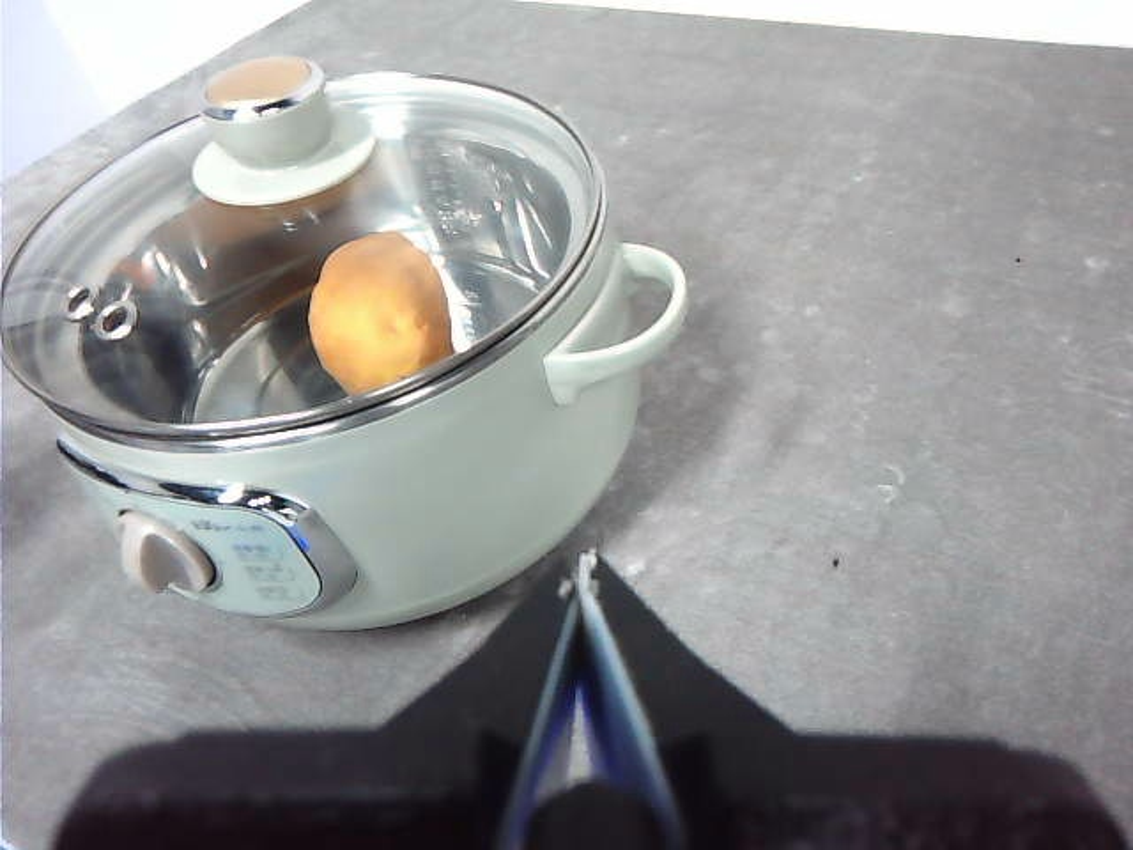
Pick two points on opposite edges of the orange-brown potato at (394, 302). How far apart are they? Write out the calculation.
Actual span ~ 6.3 cm
Edges: (310, 337), (441, 284)
Span in pixels = sqrt((441 - 310)**2 + (337 - 284)**2) = 141 px
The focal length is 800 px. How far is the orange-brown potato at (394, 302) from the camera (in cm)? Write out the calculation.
Distance from the camera = focal length * actual span / span in pixels = 800 * 6.3 / 141 = 35.7 cm
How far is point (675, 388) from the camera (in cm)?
43.1
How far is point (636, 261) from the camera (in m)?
0.32
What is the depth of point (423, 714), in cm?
8.2
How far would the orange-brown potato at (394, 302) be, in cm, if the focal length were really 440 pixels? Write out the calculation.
Distance from the camera = focal length * actual span / span in pixels = 440 * 6.3 / 141 = 19.7 cm
